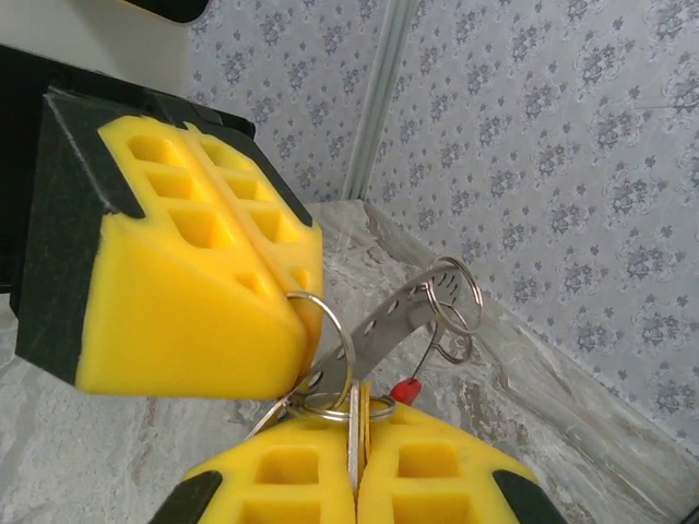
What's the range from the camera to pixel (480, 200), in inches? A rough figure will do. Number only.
28
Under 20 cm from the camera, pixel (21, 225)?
Yes.
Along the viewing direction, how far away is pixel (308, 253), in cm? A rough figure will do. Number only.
9
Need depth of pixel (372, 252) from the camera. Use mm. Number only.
734
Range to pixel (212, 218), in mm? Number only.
84
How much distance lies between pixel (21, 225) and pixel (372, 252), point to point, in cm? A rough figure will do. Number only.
64
